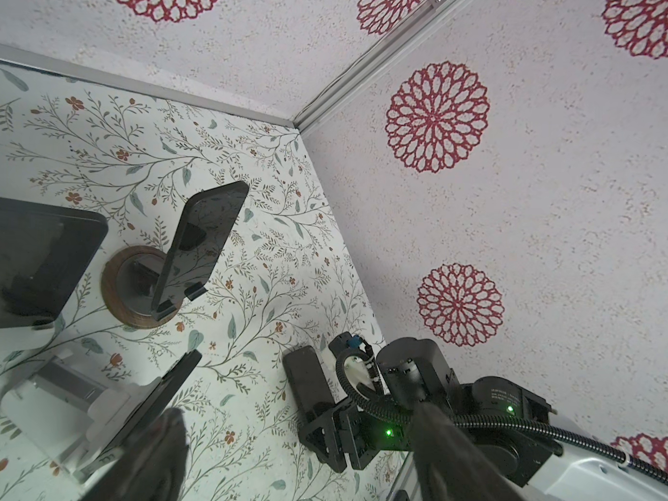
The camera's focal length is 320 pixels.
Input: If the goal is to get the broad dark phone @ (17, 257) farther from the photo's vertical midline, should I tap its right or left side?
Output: right
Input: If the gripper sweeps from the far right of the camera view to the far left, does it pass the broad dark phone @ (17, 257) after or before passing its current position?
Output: after
